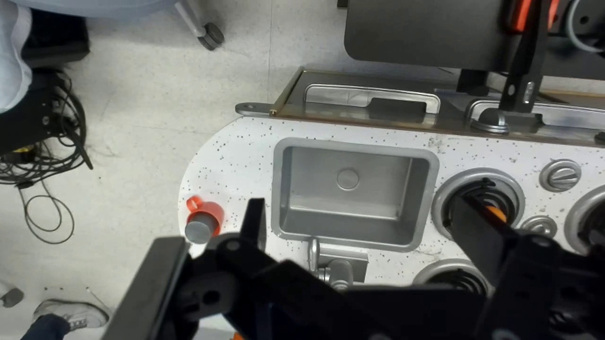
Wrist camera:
Q1. What's the distance to the white speckled table seen at column 236, row 160 from the camera position? (in cm)
A1. 55 cm.

Q2. For this image, determine the depth of the red cup seen at column 216, row 212. (in cm)
A2. 57 cm.

Q3. Checking: how far is the burner seen at column 477, row 174 from my camera right now? (in cm)
A3. 52 cm.

